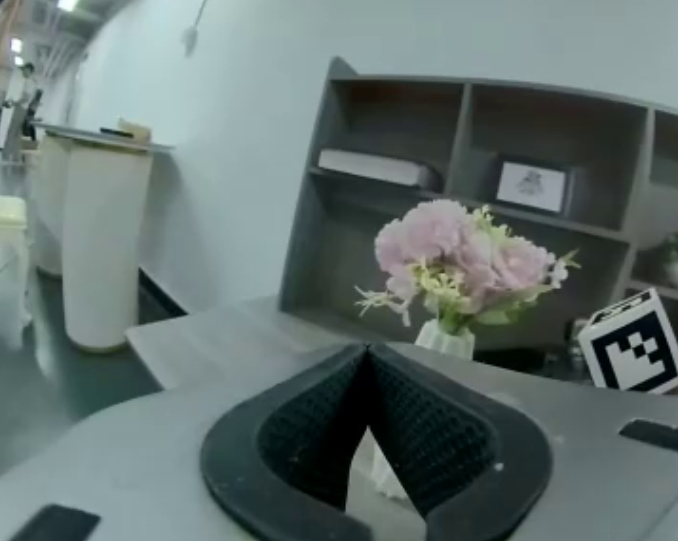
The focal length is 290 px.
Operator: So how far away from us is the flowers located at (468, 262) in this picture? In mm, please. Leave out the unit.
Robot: 199
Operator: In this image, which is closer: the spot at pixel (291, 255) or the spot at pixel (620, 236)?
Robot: spot at pixel (620, 236)
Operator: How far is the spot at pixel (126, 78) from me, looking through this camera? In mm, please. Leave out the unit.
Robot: 1540
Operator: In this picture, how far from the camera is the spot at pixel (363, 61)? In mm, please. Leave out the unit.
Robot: 628
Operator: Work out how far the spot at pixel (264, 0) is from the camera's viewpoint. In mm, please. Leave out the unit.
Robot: 791
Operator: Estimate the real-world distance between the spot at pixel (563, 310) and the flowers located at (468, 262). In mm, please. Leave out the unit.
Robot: 448
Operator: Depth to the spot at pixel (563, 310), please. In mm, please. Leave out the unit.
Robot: 478
